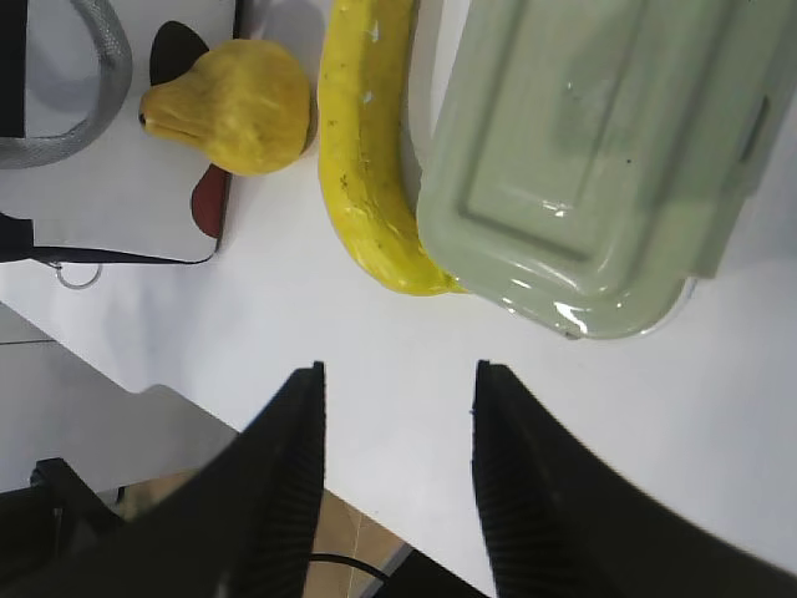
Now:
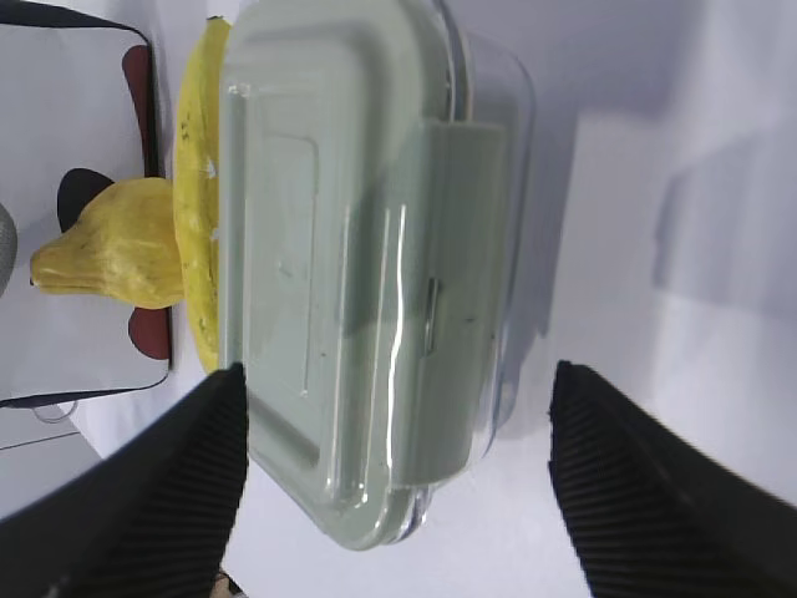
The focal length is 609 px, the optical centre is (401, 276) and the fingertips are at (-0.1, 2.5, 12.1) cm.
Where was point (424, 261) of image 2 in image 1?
[766, 80]
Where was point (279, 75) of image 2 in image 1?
out of view
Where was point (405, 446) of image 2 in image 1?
[700, 240]
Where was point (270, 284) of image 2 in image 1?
[545, 109]
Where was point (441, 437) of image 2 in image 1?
[716, 240]
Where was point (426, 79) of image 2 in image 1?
out of view
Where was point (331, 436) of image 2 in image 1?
[617, 234]
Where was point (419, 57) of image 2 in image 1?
out of view
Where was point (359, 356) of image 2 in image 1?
[674, 161]
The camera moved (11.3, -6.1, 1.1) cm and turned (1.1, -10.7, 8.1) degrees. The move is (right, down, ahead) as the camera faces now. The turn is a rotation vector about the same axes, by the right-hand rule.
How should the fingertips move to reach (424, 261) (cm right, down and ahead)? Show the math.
In image 1: (766, 80)
Lens distortion: small
Without the rotation = (766, 80) rotated by (-1.1, 10.7, -8.1) degrees = (901, 2)
Parallax in x = 901 - 424 = 477 px
Pixels from centre = 901 - 401 = 500 px
Depth = (focal length · move right - pixels from centre · move ahead) / parallax = (609 · 11.3 - 500 · 1.1) / 477 = (6881.7 - 550) / 477 = 6331.7 / 477 = 13.3 cm
Right of the camera = (x - centre x) · depth / focal length = (424 - 401) · 13.3 / 609 = 0.5 cm
Down from the camera = (y - centre y) · depth / focal length = (261 - 276) · 13.3 / 609 = -0.3 cm
Offset = (right, down, depth) - fingertips = (0.5, -0.3, 13.3) - (-0.1, 2.5, 12.1) = (0.6, -2.8, 1.2) cm
Between the fingers? no
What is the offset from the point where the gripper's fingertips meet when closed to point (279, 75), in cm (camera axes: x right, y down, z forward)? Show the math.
In image 1: out of view, so can't triangulate
Estimated depth ≈ 16.0 cm
Right of the camera = (x - centre x) · depth / focal length = (279 - 401) · 16.0 / 609 = -3.2 cm
Down from the camera = (y - centre y) · depth / focal length = (75 - 276) · 16.0 / 609 = -5.3 cm
Offset = (right, down, depth) - fingertips = (-3.2, -5.3, 16.0) - (-0.1, 2.5, 12.1) = (-3.1, -7.8, 3.9) cm
Between the fingers? no
